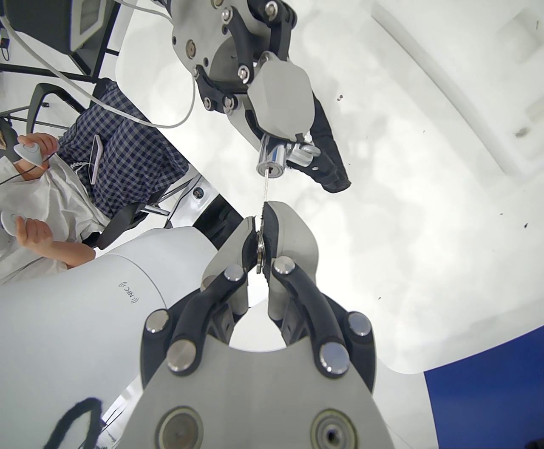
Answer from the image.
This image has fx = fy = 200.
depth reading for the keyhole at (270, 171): 14.3 cm.
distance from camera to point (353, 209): 36.6 cm.
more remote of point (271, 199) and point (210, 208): Point (210, 208).
